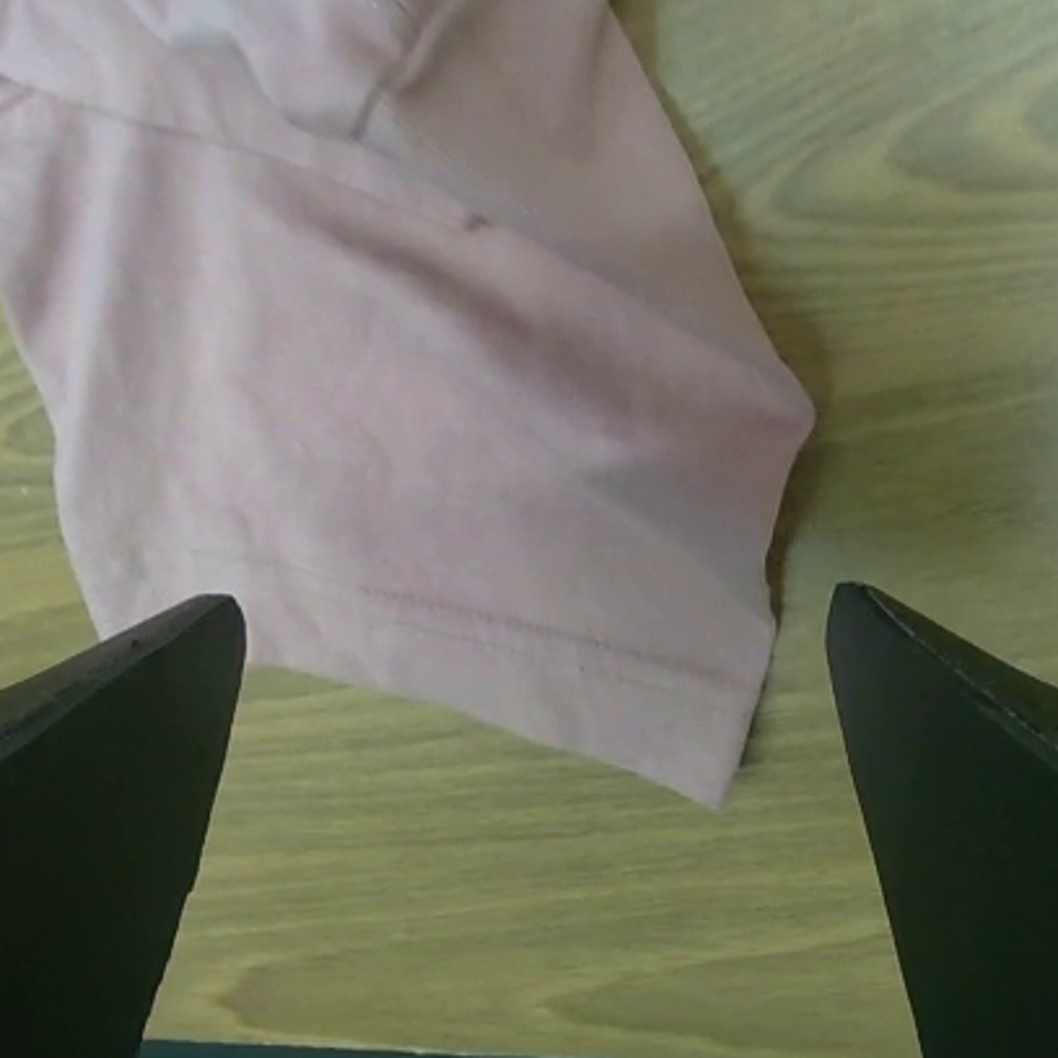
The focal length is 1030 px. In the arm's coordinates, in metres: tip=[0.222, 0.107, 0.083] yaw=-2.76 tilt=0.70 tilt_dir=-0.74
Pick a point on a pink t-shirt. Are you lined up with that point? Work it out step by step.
Pink t-shirt: at (294, 143)
Spot straight below the gripper: (646, 507)
Offset right in the picture ≈ -0.072 m
Offset up in the picture ≈ 0.071 m
Picture right, in the arm's axes = (cos(yaw), sin(yaw)) = (cos(-2.76), sin(-2.76)) = (-0.928, -0.372)
Picture up, in the arm's axes = (-sin(yaw), cos(yaw)) = (0.372, -0.928)
Move = offset right * picture right + offset up * picture up = -0.072 * (-0.928, -0.372) + 0.071 * (0.372, -0.928) = (0.093, -0.039) m
New position = tip + move = (0.222, 0.107) + (0.093, -0.039) = (0.315, 0.068) m
Length of the move = sqrt(0.093^2 + (-0.039)^2) = 0.101 m
Lined up (within 0.02 m)? 0.101 >= 0.02, so no
